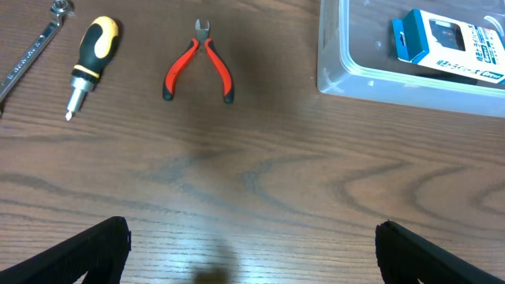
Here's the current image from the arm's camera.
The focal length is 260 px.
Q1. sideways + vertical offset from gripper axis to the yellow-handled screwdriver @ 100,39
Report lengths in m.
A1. It's 0.164 metres left and 0.051 metres up in the gripper's frame.

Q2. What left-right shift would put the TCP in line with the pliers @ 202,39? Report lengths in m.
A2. That's 0.064 metres left.

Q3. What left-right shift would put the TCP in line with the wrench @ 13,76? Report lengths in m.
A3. That's 0.260 metres left.

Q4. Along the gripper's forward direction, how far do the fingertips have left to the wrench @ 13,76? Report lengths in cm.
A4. Around 20.6 centimetres to go.

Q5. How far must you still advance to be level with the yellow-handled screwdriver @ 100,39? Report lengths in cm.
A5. About 22.1 centimetres.

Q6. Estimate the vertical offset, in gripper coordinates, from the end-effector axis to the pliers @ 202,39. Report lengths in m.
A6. The gripper's vertical error to the pliers @ 202,39, expressed in its own frame, is 0.047 metres up.

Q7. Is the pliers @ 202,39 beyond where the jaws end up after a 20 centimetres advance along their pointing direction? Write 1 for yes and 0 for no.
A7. 1

